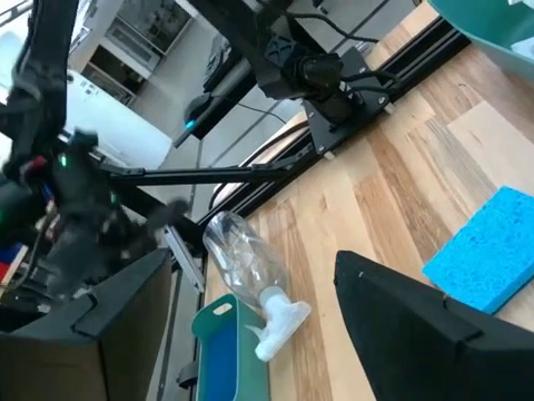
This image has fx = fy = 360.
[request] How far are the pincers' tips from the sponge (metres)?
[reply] 0.284 meters
